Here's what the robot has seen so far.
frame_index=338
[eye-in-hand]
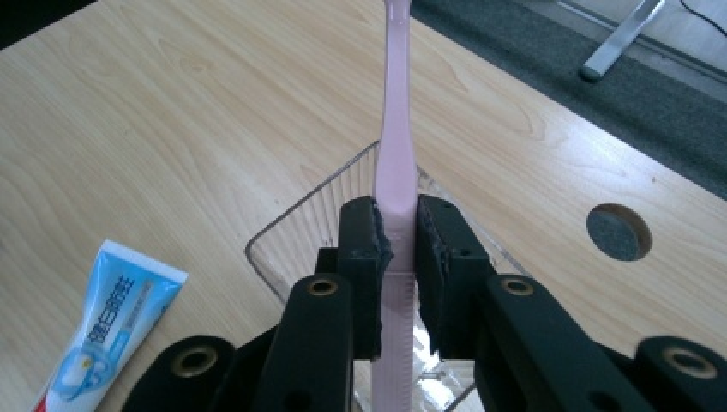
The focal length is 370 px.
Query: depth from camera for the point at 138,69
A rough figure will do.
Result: ~365 millimetres
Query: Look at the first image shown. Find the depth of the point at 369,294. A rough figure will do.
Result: ~76 millimetres
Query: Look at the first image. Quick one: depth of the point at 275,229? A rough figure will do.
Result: ~179 millimetres
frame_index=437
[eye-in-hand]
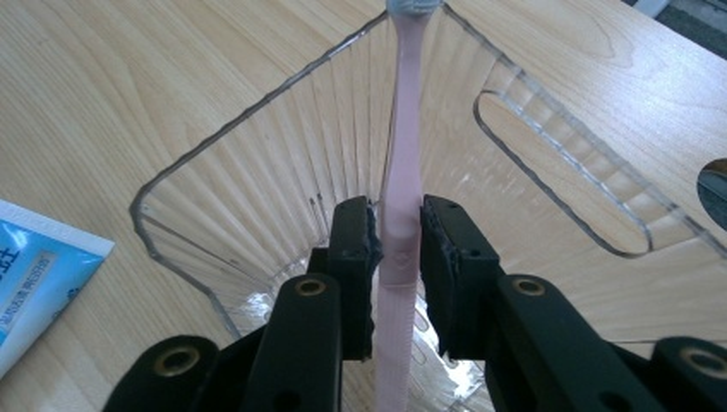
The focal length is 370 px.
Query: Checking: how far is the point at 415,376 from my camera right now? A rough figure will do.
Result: ~166 millimetres
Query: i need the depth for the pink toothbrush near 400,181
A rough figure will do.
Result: ~92 millimetres
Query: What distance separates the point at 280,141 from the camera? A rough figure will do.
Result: ~102 millimetres
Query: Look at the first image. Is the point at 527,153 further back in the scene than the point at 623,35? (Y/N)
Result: N
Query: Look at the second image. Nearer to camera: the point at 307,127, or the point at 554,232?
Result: the point at 307,127
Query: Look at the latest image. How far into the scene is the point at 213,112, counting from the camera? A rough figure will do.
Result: ~216 millimetres
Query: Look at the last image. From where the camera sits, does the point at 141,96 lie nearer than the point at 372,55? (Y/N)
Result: N
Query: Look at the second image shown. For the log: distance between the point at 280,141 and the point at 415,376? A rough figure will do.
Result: ~123 millimetres
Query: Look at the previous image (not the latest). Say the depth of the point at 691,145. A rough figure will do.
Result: ~1079 millimetres
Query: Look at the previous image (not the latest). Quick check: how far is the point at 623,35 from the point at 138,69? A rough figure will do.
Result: ~1452 millimetres
